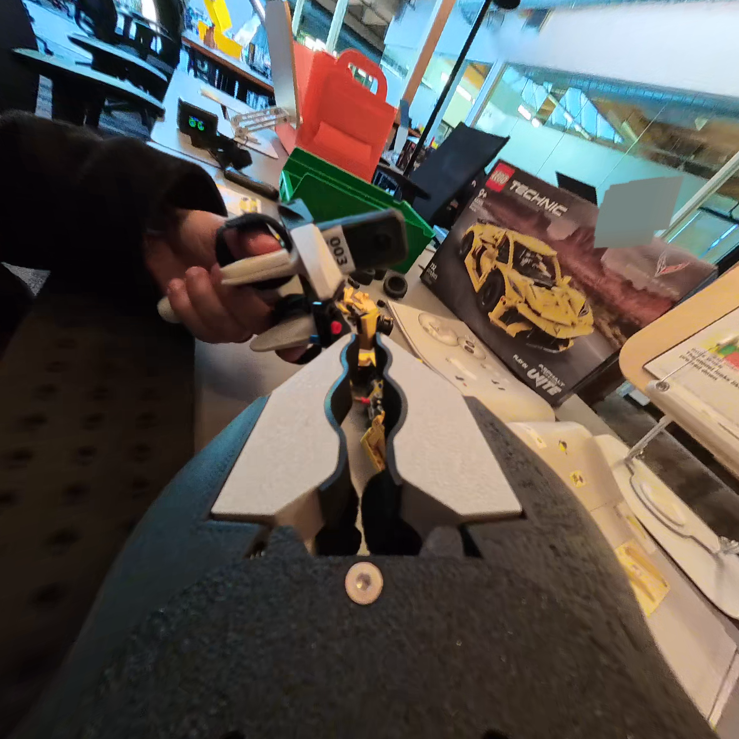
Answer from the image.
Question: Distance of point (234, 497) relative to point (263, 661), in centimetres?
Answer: Somewhere around 3.1 cm.

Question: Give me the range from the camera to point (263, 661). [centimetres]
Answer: Its depth is about 4.2 cm.

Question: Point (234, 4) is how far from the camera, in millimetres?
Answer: Depth: 3057 mm.

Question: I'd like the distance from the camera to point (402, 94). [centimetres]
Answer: Roughly 460.8 cm from the viewpoint.

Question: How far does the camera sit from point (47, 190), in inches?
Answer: 7.9 in or so.

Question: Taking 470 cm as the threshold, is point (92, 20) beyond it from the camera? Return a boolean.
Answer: False

